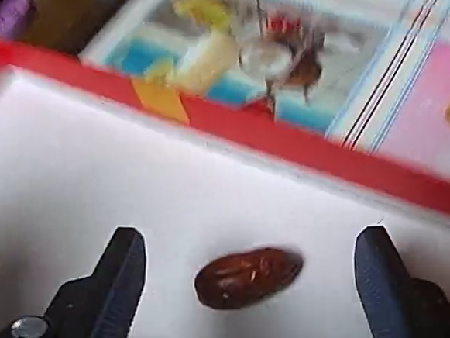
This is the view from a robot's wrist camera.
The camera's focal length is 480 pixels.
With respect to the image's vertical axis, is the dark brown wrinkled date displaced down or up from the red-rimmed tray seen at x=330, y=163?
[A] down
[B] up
A
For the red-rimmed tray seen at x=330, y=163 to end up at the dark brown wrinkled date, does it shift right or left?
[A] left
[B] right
A
